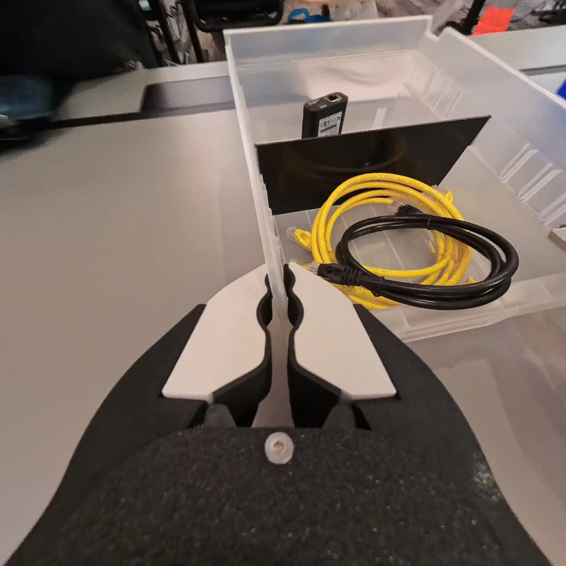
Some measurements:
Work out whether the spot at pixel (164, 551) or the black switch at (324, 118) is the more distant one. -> black switch at (324, 118)
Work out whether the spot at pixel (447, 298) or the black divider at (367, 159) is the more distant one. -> black divider at (367, 159)
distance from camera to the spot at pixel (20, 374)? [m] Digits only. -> 0.19
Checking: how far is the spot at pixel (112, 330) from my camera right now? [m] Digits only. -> 0.21
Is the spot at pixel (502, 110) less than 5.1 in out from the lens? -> no
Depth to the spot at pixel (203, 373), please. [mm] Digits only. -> 68
